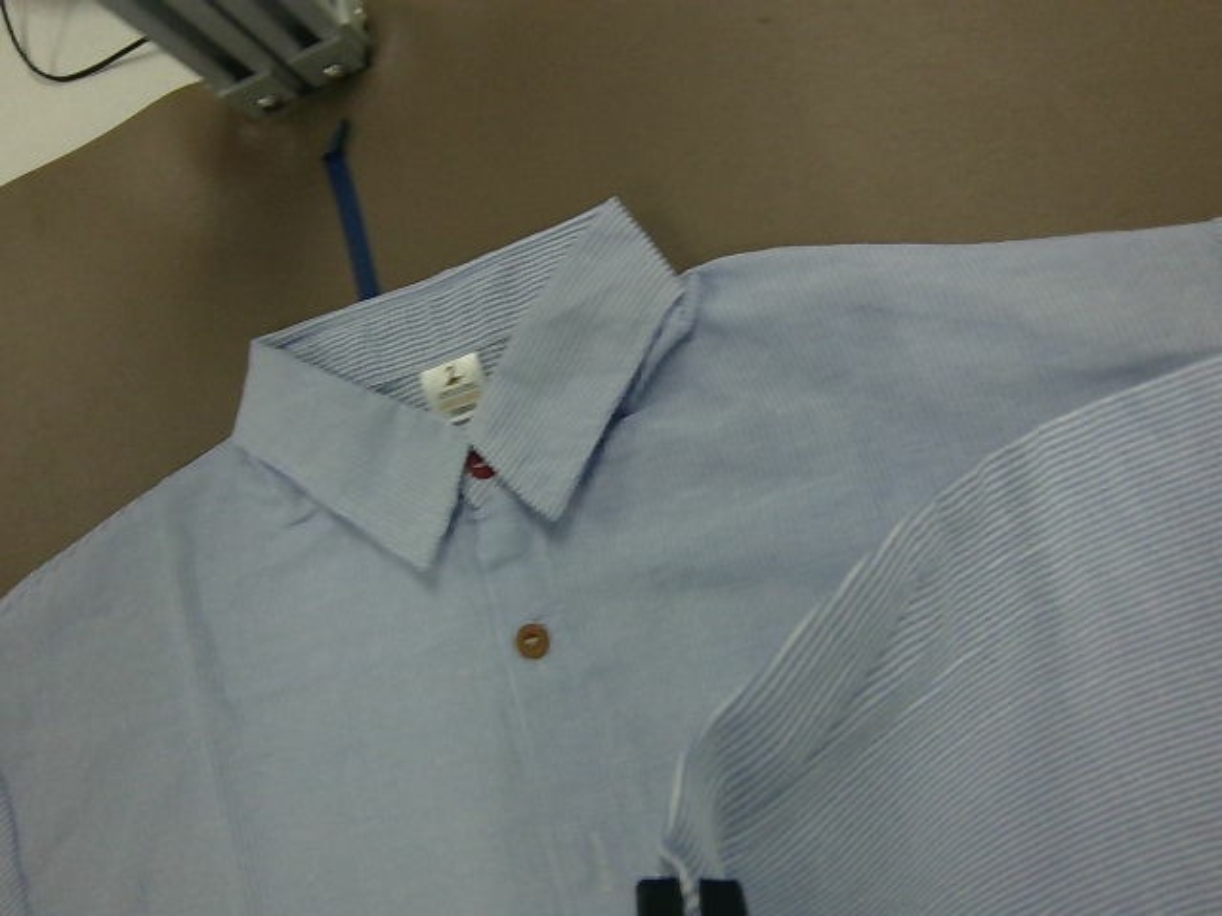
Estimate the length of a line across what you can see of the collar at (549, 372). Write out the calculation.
Real size ≈ 17.4 cm
Endpoints: (286, 475), (692, 317)
Size in the image = √((692 - 286)² + (475 - 317)²) = 436 px
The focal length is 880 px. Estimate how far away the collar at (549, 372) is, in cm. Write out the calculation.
Depth = focal length × real size / size in the image = 880 × 17.4 / 436 = 35.1 cm
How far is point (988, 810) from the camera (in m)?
0.247
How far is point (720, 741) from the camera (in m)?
0.208
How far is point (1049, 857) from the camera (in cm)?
24.6
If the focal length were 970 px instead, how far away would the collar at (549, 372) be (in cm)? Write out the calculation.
Depth = focal length × real size / size in the image = 970 × 17.4 / 436 = 38.7 cm
